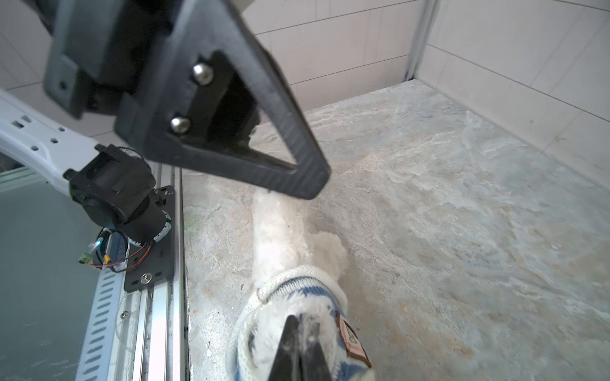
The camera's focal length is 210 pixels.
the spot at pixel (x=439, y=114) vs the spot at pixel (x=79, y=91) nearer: The spot at pixel (x=79, y=91).
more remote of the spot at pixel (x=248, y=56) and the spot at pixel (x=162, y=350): The spot at pixel (x=162, y=350).
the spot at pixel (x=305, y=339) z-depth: 7.7 cm.
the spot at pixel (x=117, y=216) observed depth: 28.9 cm.
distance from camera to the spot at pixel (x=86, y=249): 38.6 cm.
